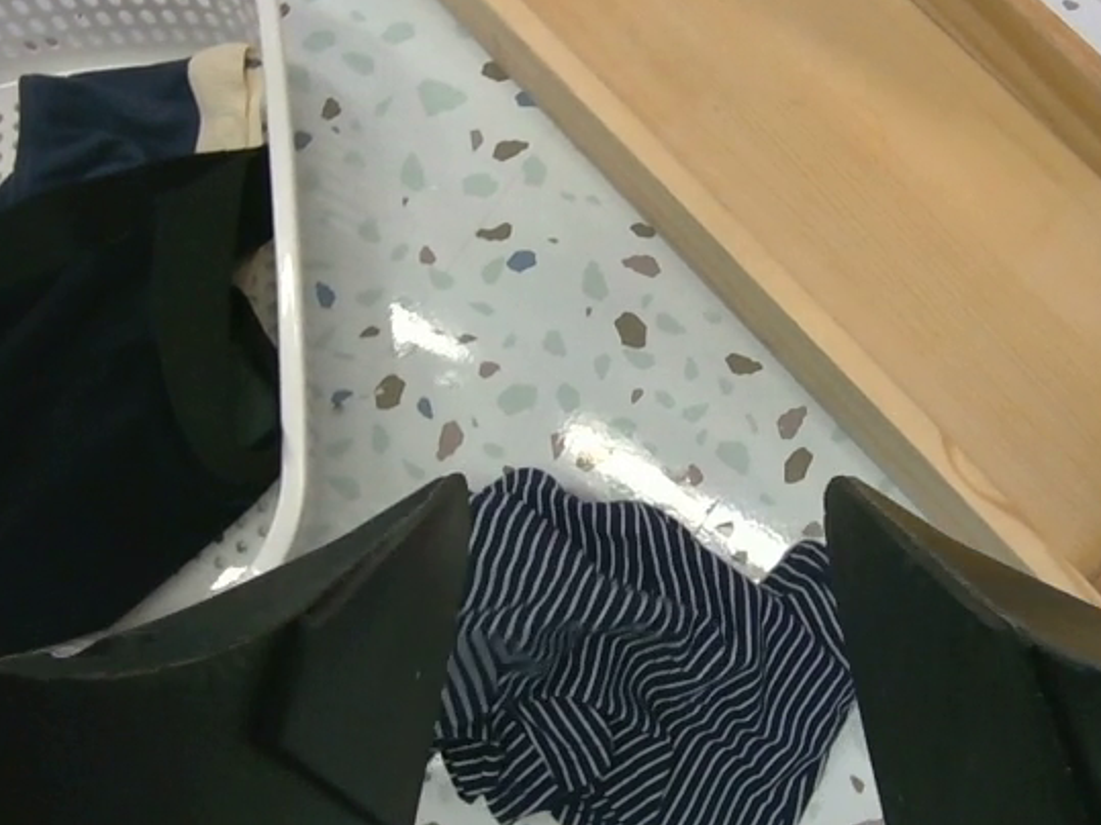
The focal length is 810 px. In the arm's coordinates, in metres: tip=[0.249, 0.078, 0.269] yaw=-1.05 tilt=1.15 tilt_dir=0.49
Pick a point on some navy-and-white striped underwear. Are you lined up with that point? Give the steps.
Navy-and-white striped underwear: pixel (648, 697)
Where the gripper would land, going straight down: (624, 570)
Gap right in the image ≈ 0.012 m
Gap up in the image ≈ -0.055 m
Image right, in the arm's axes = (cos(yaw), sin(yaw)) = (cos(-1.05), sin(-1.05)) = (0.498, -0.867)
Image up, in the arm's axes = (-sin(yaw), cos(yaw)) = (0.867, 0.498)
Move = gap right × image right + gap up × image up = 0.012 × (0.498, -0.867) + (-0.055) × (0.867, 0.498) = (-0.042, -0.038) m
Goal = tip + move = (0.249, 0.078) + (-0.042, -0.038) = (0.207, 0.040) m
Distance to move = √((-0.042)² + (-0.038)²) = 0.057 m
Lined up (within 0.02 m)? 0.057 ≥ 0.02, so no
